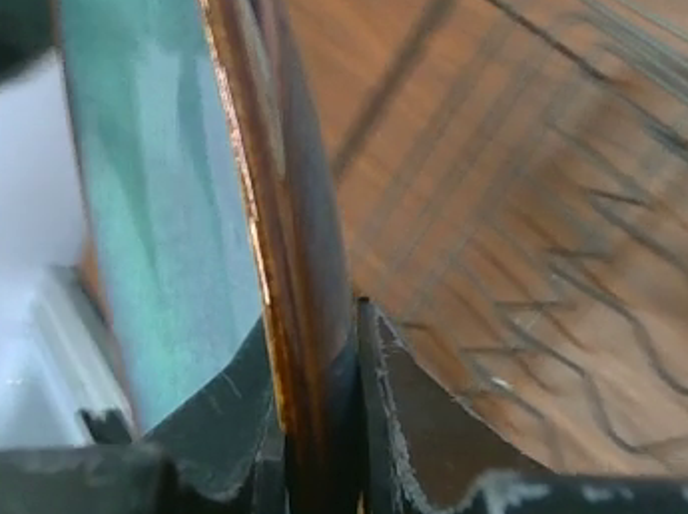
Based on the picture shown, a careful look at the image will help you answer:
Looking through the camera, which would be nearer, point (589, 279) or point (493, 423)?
point (589, 279)

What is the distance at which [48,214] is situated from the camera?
777 mm

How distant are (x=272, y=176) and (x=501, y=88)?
1.239ft

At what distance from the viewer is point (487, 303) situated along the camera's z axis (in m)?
0.440

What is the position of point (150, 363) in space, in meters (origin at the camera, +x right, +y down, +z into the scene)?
(-0.056, 0.030, 0.227)

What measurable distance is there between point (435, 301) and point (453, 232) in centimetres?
4.3

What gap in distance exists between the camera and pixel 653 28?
1.247 feet

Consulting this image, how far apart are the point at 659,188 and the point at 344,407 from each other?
0.321 meters

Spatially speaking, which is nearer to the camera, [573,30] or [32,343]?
[573,30]

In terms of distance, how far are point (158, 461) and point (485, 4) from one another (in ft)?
1.499

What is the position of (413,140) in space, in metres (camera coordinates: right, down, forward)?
(0.043, -0.073, 0.486)

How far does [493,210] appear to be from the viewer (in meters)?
0.440

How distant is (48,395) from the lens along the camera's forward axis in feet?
2.644

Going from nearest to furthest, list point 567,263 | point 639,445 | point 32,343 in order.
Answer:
point 639,445 < point 567,263 < point 32,343

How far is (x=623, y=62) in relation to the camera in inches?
15.37

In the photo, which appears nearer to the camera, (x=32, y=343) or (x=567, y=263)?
(x=567, y=263)

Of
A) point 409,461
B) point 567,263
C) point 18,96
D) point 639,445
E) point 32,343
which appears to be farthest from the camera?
point 32,343

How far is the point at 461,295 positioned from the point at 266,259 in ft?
1.226

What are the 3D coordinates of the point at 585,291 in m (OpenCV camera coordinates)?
(0.121, 0.017, 0.397)

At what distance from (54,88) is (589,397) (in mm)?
545

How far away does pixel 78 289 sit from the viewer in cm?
78.8

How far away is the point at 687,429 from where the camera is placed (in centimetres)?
35.8

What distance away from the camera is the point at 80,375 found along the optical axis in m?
0.756
